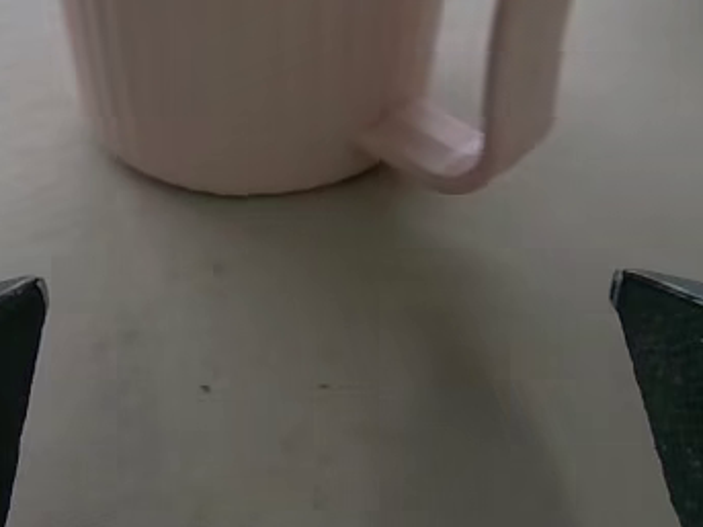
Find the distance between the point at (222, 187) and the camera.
About 155 mm from the camera.
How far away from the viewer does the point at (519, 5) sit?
119 mm, roughly.
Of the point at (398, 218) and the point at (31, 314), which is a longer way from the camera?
The point at (398, 218) sits farther back.
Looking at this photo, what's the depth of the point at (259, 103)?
Close to 140 mm.
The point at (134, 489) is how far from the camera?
Maybe 112 mm.
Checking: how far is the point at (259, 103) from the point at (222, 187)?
My estimate is 22 mm.
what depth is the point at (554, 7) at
Depth: 125 mm.
